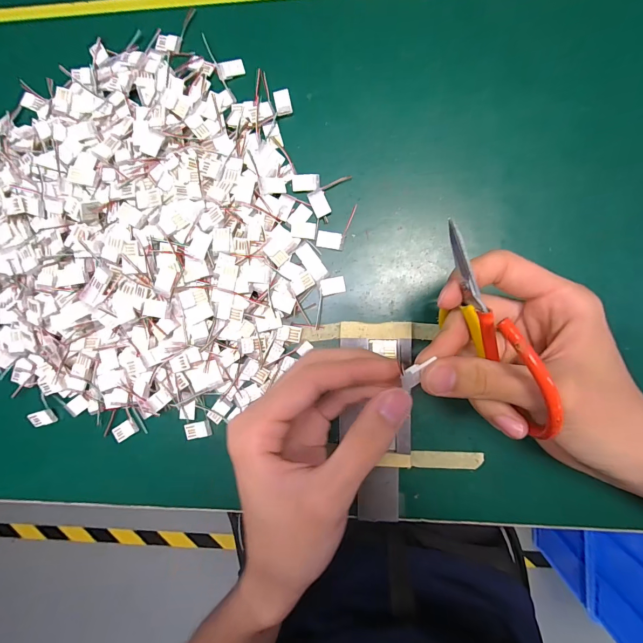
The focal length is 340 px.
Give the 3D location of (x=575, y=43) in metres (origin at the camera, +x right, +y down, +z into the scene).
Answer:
(0.179, -0.196, 0.242)

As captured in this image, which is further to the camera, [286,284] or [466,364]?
[286,284]

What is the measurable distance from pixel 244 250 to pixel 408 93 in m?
0.166

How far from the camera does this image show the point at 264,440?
6.59 inches

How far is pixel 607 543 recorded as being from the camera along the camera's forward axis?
0.676 meters

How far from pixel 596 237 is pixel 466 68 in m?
0.150

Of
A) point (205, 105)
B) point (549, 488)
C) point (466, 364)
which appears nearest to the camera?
point (466, 364)

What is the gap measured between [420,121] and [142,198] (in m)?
0.206

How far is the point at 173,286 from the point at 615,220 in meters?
0.307

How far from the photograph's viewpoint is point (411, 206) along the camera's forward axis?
9.80 inches

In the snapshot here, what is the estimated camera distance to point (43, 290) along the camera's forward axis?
9.77 inches

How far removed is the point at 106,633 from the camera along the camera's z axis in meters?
1.687

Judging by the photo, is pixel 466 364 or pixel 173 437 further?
pixel 173 437

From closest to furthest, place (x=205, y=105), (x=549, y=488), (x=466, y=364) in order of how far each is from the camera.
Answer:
(x=466, y=364) → (x=549, y=488) → (x=205, y=105)

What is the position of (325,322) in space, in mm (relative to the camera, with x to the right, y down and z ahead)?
(3, 1, 254)

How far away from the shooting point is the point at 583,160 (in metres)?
0.240

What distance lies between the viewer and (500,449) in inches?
9.37

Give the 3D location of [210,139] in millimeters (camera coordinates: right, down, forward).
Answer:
(-82, -133, 252)

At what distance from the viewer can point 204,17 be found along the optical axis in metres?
0.265

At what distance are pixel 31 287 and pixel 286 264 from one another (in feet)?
0.608

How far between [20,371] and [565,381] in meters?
0.364

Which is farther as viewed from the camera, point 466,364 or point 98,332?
point 98,332

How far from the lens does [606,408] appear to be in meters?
0.155
